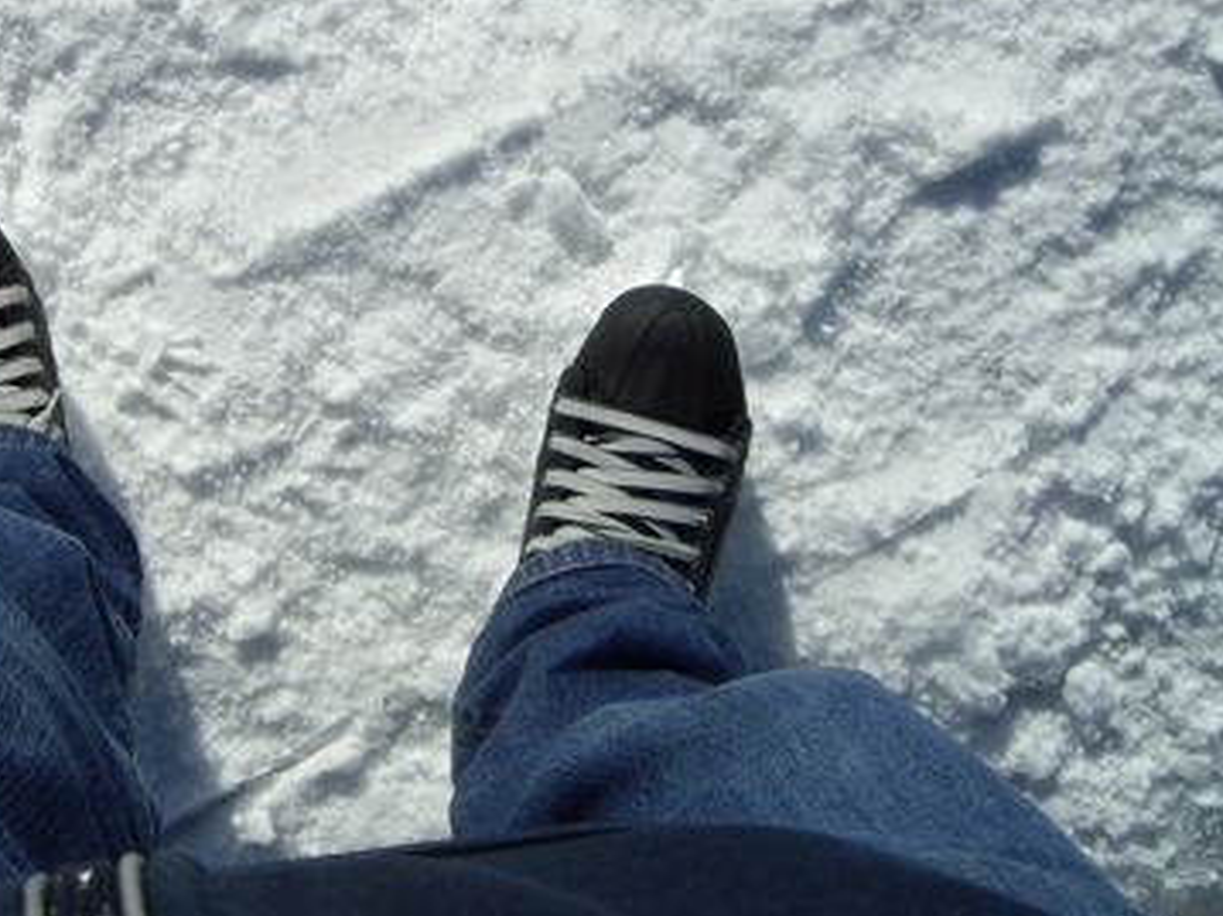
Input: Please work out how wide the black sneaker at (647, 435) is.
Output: ~4.2 inches.
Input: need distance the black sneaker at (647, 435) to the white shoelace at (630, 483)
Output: ~1.1 inches.
